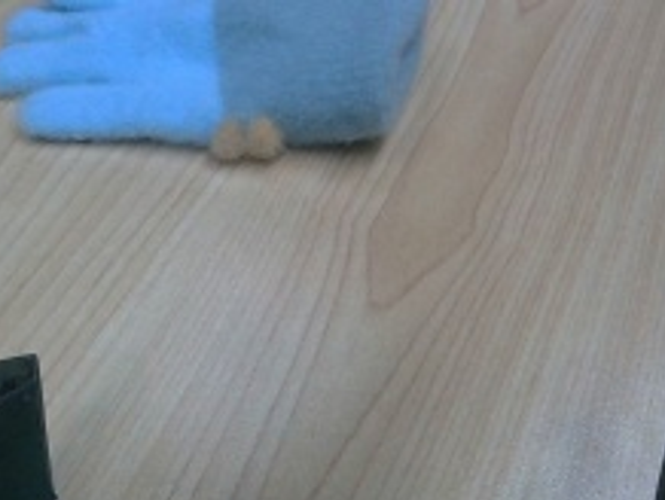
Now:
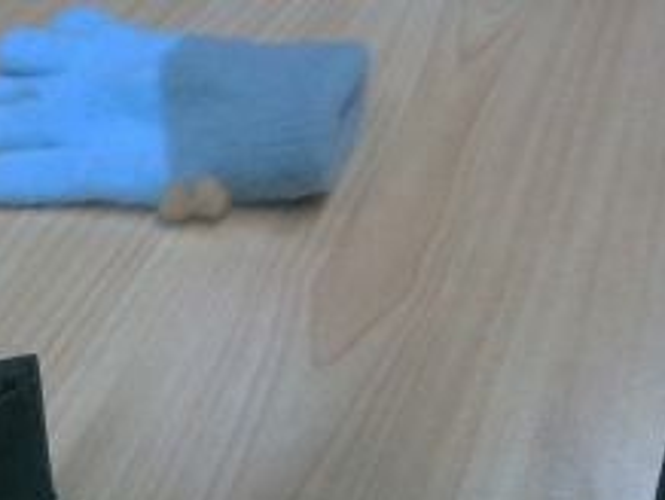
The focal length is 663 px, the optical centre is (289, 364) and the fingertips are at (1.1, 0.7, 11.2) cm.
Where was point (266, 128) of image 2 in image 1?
[325, 68]
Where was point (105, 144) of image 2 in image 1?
[156, 82]
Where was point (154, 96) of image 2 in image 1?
[207, 33]
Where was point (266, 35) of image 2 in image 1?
out of view
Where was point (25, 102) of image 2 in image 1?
[73, 37]
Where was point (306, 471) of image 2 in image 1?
[362, 411]
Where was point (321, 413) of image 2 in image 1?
[377, 355]
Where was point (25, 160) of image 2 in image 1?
[74, 95]
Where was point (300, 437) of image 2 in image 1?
[356, 377]
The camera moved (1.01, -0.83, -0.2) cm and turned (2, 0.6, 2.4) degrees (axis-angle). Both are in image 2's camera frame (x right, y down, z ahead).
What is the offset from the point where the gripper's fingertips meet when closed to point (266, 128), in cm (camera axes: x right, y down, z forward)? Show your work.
Same point in image 1: (325, 68)
Lens distortion: small
Without the rotation = (325, 68) rotated by (-2, -0.6, -2.4) degrees = (306, 94)
Disparity in x = 306 − 266 = 40 px
Pixels from centre = 306 − 289 = 17 px
Depth = (focal length × move right − pixels from centre × move ahead) ÷ disparity = (663 × 1.01 − 17 × (-0.2)) ÷ 40 = (669.63 − (-3.4)) ÷ 40 = 673.03 ÷ 40 = 16.8 cm
Right of the camera = (x − centre x) × depth ÷ focal length = (266 − 289) × 16.8 ÷ 663 = -0.6 cm
Down from the camera = (y − centre y) × depth ÷ focal length = (128 − 364) × 16.8 ÷ 663 = -6.0 cm
From the fingertips = (right, down, depth) − fingertips = (-0.6, -6.0, 16.8) − (1.1, 0.7, 11.2) = (-1.7, -6.7, 5.6) cm
Between the fingers? no
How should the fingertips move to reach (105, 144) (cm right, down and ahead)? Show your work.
Same point in image 1: (156, 82)
Lens distortion: small
Without the rotation = (156, 82) rotated by (-2, -0.6, -2.4) degrees = (140, 114)
Disparity in x = 140 − 105 = 35 px
Pixels from centre = 140 − 289 = -149 px
Depth = (focal length × move right − pixels from centre × move ahead) ÷ disparity = (663 × 1.01 − (-149) × (-0.2)) ÷ 35 = (669.63 − 29.8) ÷ 35 = 639.83 ÷ 35 = 18.3 cm
Right of the camera = (x − centre x) × depth ÷ focal length = (105 − 289) × 18.3 ÷ 663 = -5.1 cm
Down from the camera = (y − centre y) × depth ÷ focal length = (144 − 364) × 18.3 ÷ 663 = -6.1 cm
From the fingertips = (right, down, depth) − fingertips = (-5.1, -6.1, 18.3) − (1.1, 0.7, 11.2) = (-6.2, -6.8, 7.1) cm
Between the fingers? no
